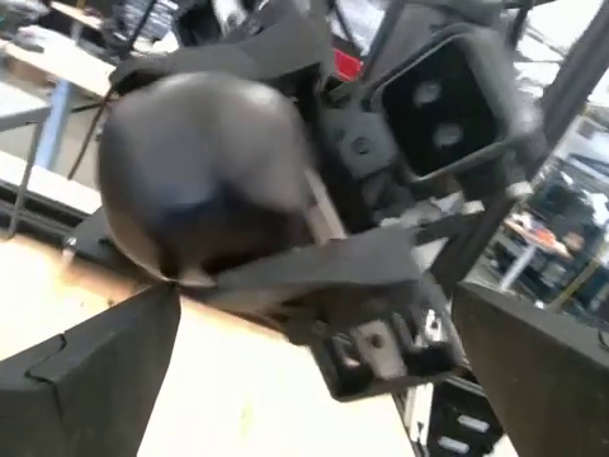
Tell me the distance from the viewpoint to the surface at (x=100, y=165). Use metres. around 0.094 metres
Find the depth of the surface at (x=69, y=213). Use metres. around 0.485 metres
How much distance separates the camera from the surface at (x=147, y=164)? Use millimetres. around 91 millimetres
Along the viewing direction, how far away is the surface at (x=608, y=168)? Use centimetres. around 459.8 centimetres
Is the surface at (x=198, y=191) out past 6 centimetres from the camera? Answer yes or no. yes
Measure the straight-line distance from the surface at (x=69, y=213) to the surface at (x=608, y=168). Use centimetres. around 548.7 centimetres
